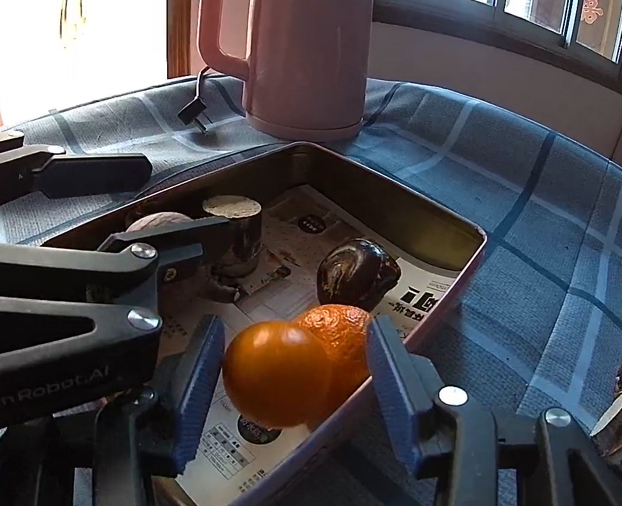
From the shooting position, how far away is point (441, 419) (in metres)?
0.074

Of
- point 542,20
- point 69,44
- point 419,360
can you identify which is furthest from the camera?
point 542,20

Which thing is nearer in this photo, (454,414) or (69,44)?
(454,414)

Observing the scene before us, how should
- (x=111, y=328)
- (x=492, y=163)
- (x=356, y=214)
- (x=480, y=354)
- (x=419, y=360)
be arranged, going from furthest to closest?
(x=492, y=163) → (x=356, y=214) → (x=480, y=354) → (x=419, y=360) → (x=111, y=328)

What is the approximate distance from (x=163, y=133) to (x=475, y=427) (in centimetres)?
37.9

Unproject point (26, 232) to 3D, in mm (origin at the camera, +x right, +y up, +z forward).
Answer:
(-208, 12, 212)

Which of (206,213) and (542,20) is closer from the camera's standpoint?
(206,213)

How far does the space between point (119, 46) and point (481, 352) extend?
1.173 meters

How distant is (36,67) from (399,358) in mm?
1349

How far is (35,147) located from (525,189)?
39.9 cm

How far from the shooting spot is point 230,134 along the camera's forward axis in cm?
37.1

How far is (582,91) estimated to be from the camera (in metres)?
1.326

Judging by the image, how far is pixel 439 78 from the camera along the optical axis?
114.3 centimetres

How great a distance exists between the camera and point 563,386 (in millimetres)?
167

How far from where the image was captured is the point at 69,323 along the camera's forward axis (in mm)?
66

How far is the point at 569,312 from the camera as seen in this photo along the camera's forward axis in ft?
0.698

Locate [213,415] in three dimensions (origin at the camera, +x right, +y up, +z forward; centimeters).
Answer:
(-4.1, -7.1, 14.6)

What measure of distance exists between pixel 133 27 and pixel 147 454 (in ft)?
3.817

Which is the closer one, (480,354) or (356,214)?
(480,354)

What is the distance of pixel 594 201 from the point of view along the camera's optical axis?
0.298 metres

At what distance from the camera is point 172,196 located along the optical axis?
19.6 cm

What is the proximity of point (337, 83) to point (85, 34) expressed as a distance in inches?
38.44

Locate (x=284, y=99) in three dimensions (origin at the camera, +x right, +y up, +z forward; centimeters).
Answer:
(-2.6, 15.6, 35.5)
